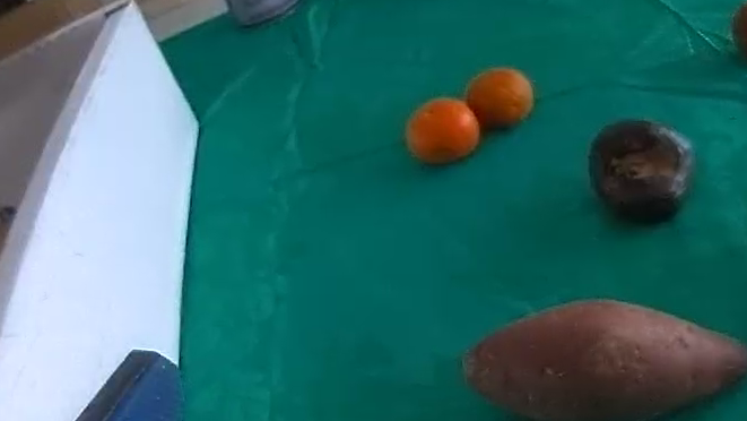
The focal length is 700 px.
Q: After applying np.flipud to the image, which would appear lower, the sweet potato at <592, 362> or the dark fruit at <643, 163>?
A: the dark fruit
Q: Which direction, right or left, would a camera pan that heads away from the sweet potato?
A: left
